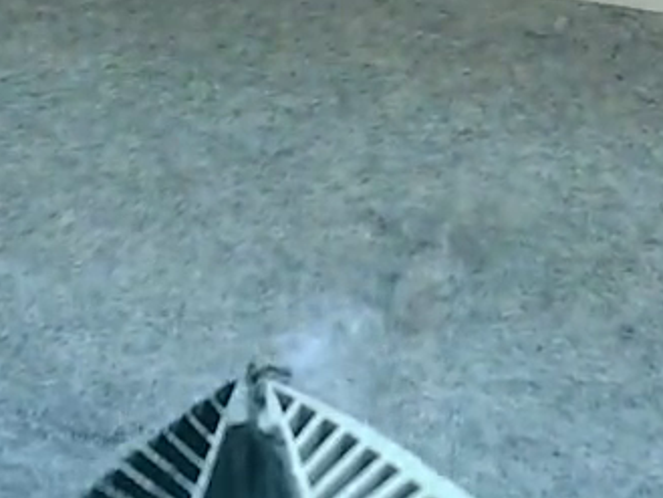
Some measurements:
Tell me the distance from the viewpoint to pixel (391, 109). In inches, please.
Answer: Looks like 14.4 inches.
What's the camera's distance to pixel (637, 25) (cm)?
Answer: Roughly 41.8 centimetres.
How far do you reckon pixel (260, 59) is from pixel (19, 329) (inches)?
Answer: ~6.7 inches
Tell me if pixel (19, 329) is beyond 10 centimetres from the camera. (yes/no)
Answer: Yes.
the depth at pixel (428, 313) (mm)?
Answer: Depth: 285 millimetres.
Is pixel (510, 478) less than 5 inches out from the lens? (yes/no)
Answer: No.
